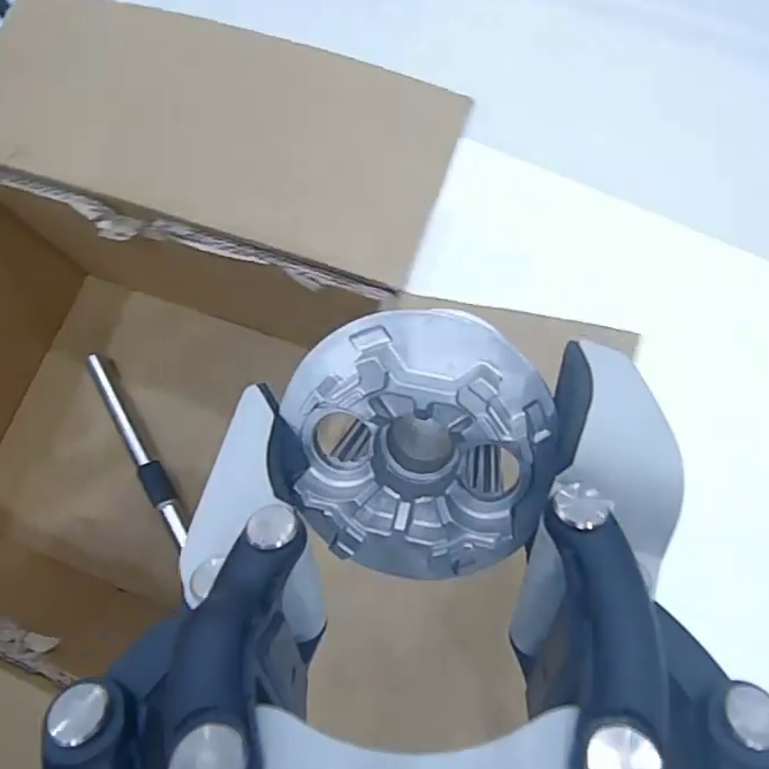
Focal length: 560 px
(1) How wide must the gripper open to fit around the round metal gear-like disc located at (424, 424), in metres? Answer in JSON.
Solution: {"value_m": 0.049}
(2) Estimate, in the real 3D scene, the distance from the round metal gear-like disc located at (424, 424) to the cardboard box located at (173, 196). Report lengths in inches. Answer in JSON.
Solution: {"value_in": 10.2}
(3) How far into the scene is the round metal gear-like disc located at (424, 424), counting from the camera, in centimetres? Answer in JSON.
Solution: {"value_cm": 10.9}
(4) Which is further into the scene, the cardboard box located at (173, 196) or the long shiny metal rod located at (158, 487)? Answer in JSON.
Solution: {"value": "long shiny metal rod"}
